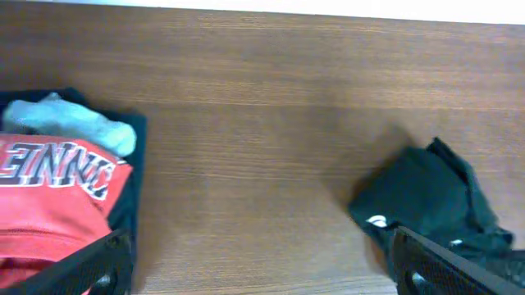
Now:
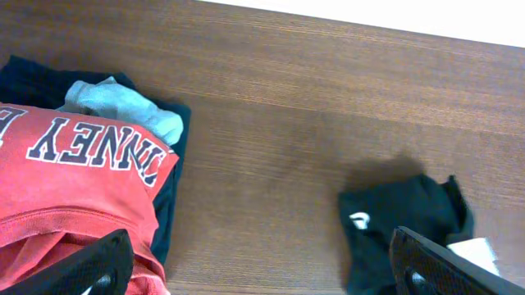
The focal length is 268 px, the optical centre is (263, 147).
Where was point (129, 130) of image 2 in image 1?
[70, 146]
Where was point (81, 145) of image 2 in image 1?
[17, 166]
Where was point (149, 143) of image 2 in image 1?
[94, 157]
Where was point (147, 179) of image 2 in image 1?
[96, 193]
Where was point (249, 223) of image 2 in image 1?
[216, 225]
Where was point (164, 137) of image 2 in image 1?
[115, 148]
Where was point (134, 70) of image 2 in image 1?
[85, 84]
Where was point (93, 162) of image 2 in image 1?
[30, 182]
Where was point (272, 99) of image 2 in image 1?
[228, 98]
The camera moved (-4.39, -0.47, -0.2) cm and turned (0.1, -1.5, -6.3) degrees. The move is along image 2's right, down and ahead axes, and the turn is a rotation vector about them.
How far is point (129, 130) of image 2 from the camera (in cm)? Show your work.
In image 1: (70, 146)
Lens distortion: small
With the camera's turn undone = (70, 146) rotated by (-0.1, 1.5, 6.3) degrees = (82, 126)
Disparity in x = 82 - 129 = -47 px
Pixels from centre = 82 - 263 = -181 px
Depth = (focal length * move right - pixels from centre * move ahead) / disparity = (268 * (-4.39) - (-181) * (-0.2)) / (-47) = (-1176.52 - 36.2) / (-47) = -1212.72 / (-47) = 25.8 cm
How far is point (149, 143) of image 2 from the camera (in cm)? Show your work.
In image 1: (94, 157)
Lens distortion: small
With the camera's turn undone = (94, 157) rotated by (-0.1, 1.5, 6.3) degrees = (104, 139)
Disparity in x = 104 - 149 = -45 px
Pixels from centre = 104 - 263 = -159 px
Depth = (focal length * move right - pixels from centre * move ahead) / disparity = (268 * (-4.39) - (-159) * (-0.2)) / (-45) = (-1176.52 - 31.8) / (-45) = -1208.32 / (-45) = 26.9 cm
